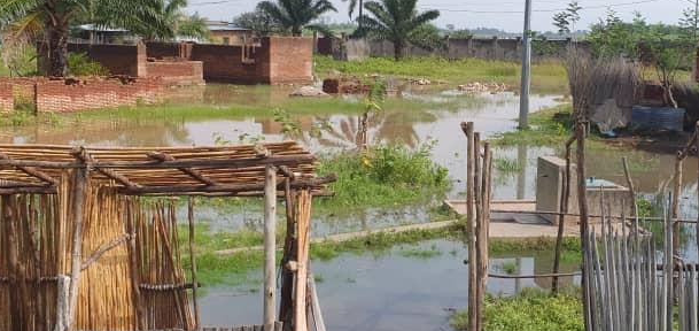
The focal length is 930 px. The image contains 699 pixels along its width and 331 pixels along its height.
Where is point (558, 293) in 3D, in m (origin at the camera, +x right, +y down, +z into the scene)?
(2.00, 1.23, 8.83)

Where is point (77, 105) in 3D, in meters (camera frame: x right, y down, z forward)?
(-7.03, -1.57, 24.72)

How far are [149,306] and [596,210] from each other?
6.73 metres

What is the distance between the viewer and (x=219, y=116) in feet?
81.1

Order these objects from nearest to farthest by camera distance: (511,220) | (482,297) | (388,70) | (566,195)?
1. (482,297)
2. (566,195)
3. (511,220)
4. (388,70)

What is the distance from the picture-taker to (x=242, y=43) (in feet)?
147

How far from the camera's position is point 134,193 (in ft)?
19.8

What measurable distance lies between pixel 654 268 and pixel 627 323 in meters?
0.43

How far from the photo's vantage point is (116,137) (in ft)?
66.7

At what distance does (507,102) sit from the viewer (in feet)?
108

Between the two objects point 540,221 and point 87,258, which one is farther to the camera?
point 540,221

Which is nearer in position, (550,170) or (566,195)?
(566,195)

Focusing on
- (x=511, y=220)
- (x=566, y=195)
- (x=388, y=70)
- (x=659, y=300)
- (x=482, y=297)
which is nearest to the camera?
(x=659, y=300)

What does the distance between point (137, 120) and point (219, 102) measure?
17.1ft

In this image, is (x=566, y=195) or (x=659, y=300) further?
(x=566, y=195)

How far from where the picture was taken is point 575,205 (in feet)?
39.1

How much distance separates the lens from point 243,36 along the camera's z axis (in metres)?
50.8

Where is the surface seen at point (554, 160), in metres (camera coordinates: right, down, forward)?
(2.81, -0.07, 12.53)

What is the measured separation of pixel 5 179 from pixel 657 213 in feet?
29.6

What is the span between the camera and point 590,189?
11340 mm

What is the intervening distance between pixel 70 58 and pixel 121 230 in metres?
25.1

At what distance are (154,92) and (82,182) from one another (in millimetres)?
23423

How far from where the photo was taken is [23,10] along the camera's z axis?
78.8 feet
